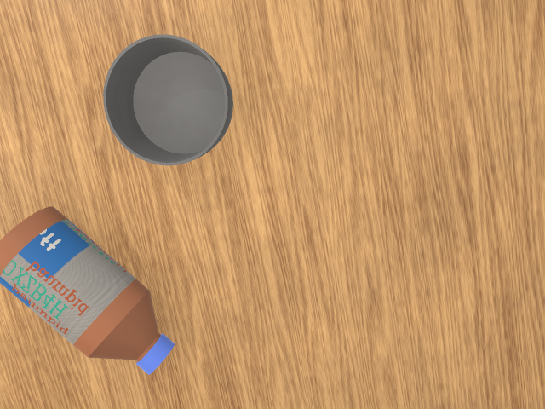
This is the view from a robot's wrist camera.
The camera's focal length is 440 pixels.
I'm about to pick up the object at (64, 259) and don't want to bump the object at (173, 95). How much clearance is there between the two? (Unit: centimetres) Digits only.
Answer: 8
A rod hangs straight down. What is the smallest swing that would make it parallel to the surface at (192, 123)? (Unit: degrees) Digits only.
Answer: 90
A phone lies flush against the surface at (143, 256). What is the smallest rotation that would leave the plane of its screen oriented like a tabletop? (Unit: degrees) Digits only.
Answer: 0
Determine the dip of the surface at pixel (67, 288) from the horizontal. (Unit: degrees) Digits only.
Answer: 26
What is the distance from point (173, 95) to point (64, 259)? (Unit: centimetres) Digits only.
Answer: 15
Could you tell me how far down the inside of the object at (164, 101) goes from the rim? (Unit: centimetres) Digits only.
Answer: 4
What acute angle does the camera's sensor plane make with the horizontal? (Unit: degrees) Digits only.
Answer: 12
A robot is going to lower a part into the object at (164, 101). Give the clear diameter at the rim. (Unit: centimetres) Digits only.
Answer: 8
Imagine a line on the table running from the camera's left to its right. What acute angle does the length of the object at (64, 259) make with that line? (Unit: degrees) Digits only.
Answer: 42
